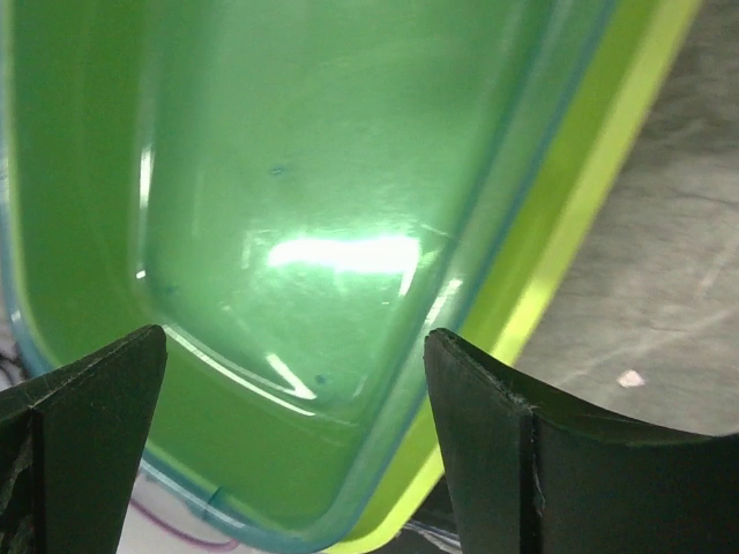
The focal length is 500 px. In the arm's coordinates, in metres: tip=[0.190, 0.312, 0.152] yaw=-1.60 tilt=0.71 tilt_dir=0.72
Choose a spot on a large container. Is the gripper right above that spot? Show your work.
Large container: pixel (269, 156)
Going straight down, the gripper lands at: (439, 225)
Error right in the picture ≈ -0.103 m
Error up in the picture ≈ 0.030 m
Picture right, in the arm's axes = (cos(yaw), sin(yaw)) = (cos(-1.60), sin(-1.60)) = (-0.029, -1.000)
Picture up, in the arm's axes = (-sin(yaw), cos(yaw)) = (1.000, -0.029)
Move = error right * picture right + error up * picture up = -0.103 * (-0.029, -1.000) + 0.030 * (1.000, -0.029) = (0.033, 0.102) m
New position = tip + move = (0.190, 0.312) + (0.033, 0.102) = (0.223, 0.414) m
Distance to move = sqrt(0.033^2 + 0.102^2) = 0.107 m
Lined up (within 0.02 m)? 0.107 >= 0.02, so no
